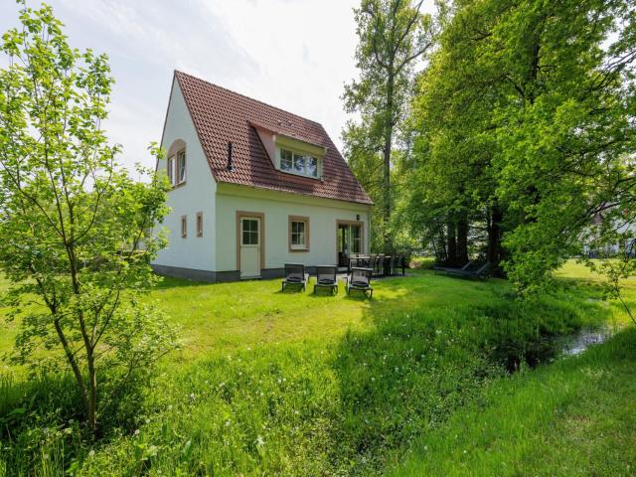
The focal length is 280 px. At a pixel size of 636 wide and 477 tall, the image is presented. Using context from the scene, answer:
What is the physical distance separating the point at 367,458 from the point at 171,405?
2412 mm

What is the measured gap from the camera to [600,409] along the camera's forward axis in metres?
3.43

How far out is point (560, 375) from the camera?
4.64 metres

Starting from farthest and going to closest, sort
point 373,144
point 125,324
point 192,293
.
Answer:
1. point 373,144
2. point 192,293
3. point 125,324

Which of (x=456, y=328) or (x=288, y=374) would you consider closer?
(x=288, y=374)

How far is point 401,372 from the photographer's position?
490 centimetres

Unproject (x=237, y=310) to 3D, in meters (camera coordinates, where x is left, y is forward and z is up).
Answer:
(2.08, 7.19, -1.85)

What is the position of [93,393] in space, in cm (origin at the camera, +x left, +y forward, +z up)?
(243, 304, -168)

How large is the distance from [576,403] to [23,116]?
22.6ft

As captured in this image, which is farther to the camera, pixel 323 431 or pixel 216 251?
pixel 216 251

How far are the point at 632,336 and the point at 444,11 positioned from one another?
63.9ft

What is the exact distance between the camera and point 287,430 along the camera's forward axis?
10.9 feet

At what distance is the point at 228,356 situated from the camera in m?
4.67

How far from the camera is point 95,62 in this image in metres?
2.81

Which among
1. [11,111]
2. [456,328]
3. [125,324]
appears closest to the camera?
[11,111]

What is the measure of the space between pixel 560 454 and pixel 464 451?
85 cm

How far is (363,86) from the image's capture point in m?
23.5

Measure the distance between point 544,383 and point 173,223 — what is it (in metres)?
15.3

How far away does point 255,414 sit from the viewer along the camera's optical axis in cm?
343

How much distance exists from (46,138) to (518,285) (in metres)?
8.85

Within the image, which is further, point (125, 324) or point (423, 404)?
point (423, 404)

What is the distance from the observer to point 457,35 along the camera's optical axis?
40.6ft

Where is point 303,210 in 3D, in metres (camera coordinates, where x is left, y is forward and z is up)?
(0.76, 14.82, 1.50)
